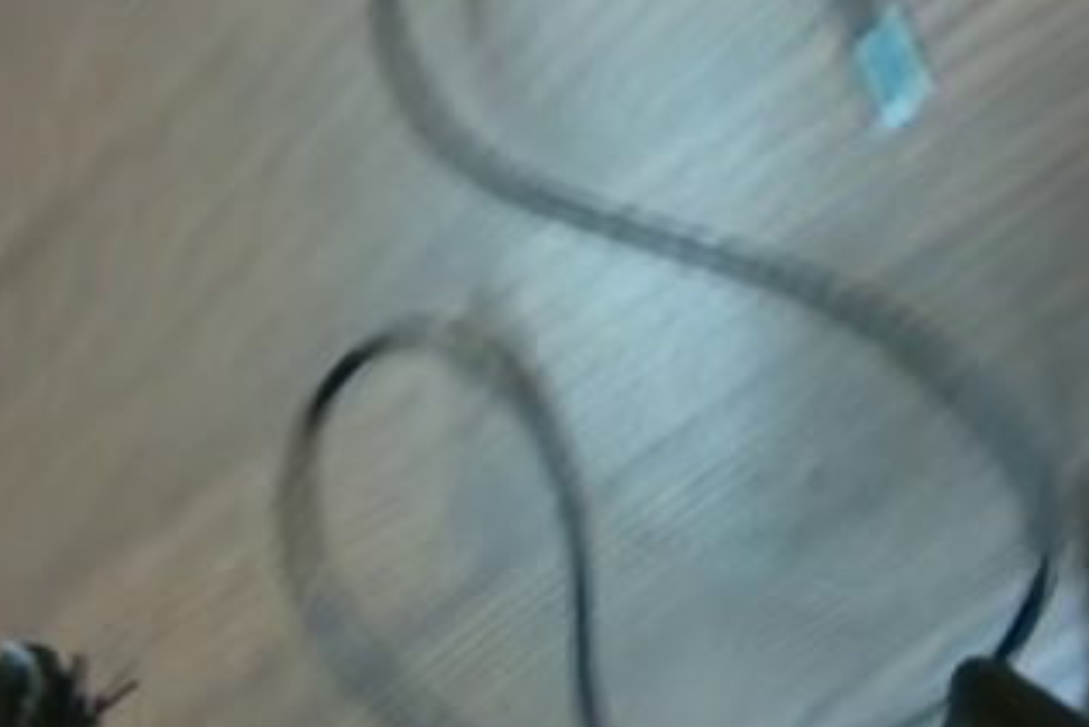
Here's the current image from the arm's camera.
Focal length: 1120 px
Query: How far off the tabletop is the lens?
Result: 34.5 centimeters
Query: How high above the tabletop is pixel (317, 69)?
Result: 0.0 centimeters
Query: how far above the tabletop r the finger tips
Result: 25.7 centimeters
